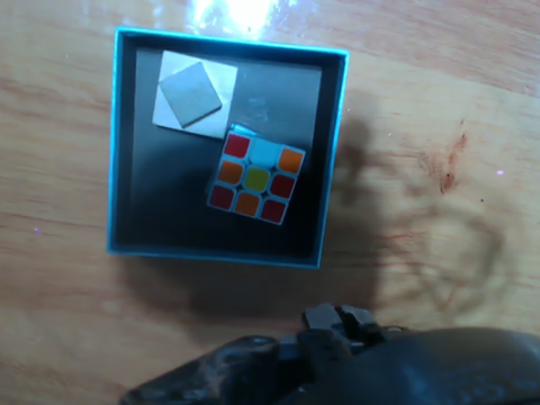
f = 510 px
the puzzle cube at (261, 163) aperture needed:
2.1 in
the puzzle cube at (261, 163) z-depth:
13.6 in
